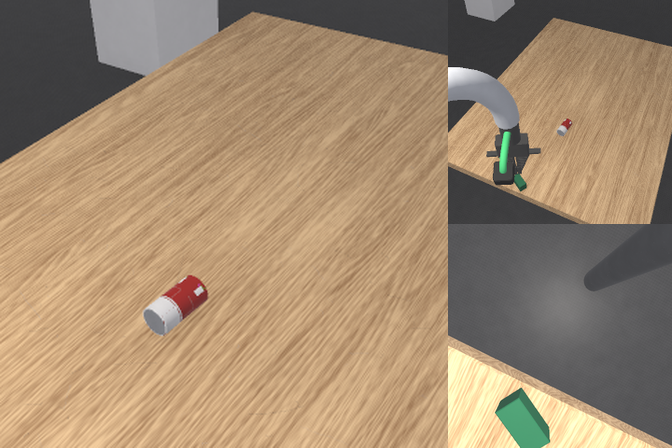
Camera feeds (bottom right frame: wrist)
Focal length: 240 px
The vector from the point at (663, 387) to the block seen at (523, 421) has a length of one hundred twelve centimetres.
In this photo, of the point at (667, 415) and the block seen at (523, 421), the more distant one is the point at (667, 415).
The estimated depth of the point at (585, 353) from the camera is one hundred ten centimetres.
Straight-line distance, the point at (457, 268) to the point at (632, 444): one hundred four centimetres.
